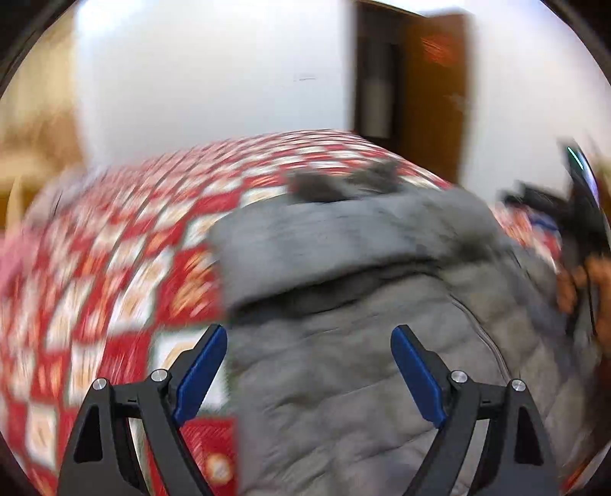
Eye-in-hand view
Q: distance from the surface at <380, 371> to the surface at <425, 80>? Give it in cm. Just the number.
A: 246.6
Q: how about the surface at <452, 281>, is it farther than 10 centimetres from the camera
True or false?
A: True.
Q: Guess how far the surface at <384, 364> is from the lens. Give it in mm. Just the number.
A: 186
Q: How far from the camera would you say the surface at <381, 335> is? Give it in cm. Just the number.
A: 20.8
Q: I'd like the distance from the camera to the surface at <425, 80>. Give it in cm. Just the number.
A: 149.4
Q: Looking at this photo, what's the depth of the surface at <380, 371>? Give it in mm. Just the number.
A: 180
